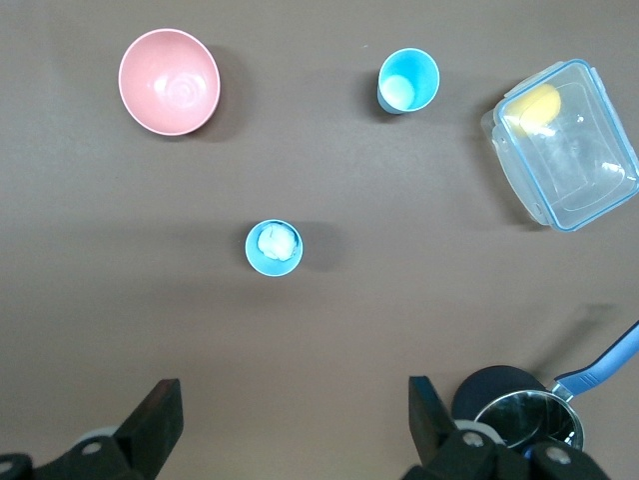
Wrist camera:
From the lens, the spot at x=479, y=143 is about 577 mm away.
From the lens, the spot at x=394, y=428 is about 650 mm away.
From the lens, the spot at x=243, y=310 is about 616 mm away.
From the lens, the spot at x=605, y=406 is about 640 mm away.
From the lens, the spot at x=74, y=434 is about 648 mm away.
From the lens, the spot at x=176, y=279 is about 607 mm away.
